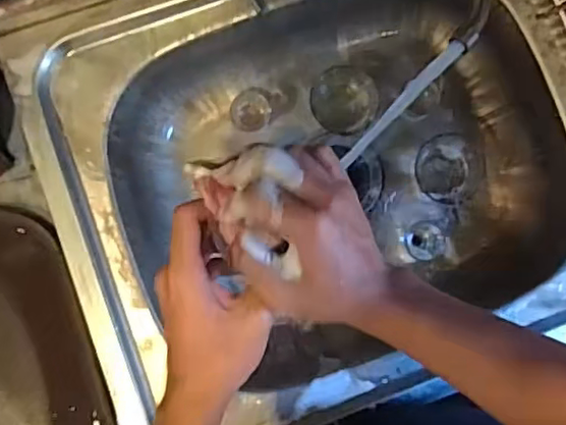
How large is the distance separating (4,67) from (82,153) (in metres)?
0.117

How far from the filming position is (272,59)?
0.759 meters

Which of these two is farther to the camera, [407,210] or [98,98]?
[407,210]

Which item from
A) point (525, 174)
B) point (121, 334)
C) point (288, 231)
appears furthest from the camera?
point (525, 174)

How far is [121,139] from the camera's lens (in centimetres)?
68.0

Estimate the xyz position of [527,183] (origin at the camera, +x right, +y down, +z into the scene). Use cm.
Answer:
(29.6, -3.4, 73.8)

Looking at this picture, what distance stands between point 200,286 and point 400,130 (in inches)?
16.53

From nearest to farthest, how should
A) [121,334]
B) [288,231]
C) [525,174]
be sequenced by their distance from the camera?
1. [288,231]
2. [121,334]
3. [525,174]

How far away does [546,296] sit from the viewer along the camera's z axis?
634 mm

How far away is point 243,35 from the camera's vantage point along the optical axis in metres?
0.737

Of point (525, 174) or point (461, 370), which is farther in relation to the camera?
point (525, 174)

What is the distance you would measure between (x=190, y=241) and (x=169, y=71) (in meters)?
0.337

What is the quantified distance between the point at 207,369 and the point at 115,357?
231 millimetres

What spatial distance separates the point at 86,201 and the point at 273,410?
276mm

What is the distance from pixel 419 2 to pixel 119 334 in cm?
51.0

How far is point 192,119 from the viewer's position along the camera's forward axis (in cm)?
76.0

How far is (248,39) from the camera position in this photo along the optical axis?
74.0 centimetres

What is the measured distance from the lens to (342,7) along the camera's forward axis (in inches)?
29.34

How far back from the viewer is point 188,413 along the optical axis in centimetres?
43.5

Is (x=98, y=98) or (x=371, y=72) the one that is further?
(x=371, y=72)

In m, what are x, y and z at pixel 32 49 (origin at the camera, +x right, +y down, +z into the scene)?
(-0.256, -0.168, 0.652)

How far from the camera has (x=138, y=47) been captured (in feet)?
2.145

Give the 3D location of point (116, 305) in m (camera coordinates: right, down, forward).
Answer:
(-0.161, 0.089, 0.642)
